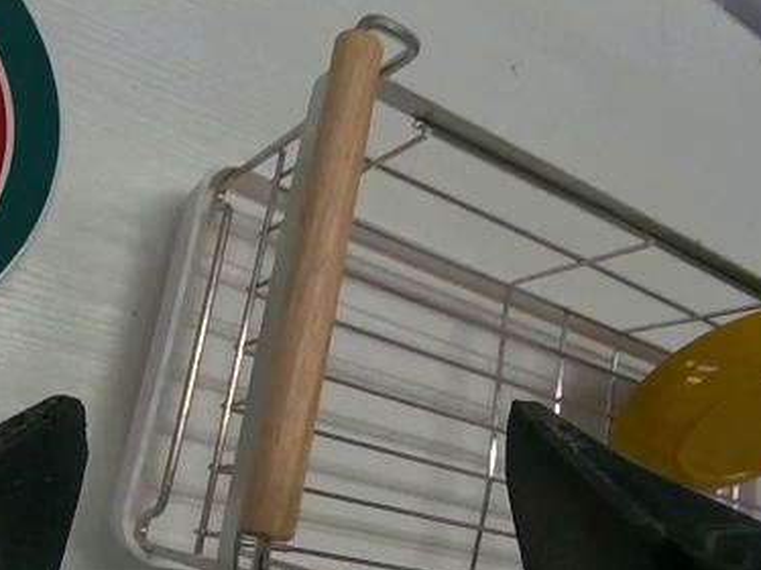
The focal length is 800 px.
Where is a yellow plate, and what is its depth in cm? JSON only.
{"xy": [739, 402], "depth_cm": 41.4}
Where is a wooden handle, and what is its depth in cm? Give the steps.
Position in the image: (324, 198)
Edges: (259, 535), (353, 31)
Size in pixels = sqrt((353 - 259)^2 + (535 - 31)^2) = 513 px
Physical size: about 14.1 cm
Distance = focal length * physical size / size in pixels = 800 * 14.1 / 513 = 22.0 cm
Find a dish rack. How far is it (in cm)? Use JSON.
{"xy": [310, 389], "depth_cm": 20.3}
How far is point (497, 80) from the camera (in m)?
0.511
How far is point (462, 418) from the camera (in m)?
0.447
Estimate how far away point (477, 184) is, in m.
0.490
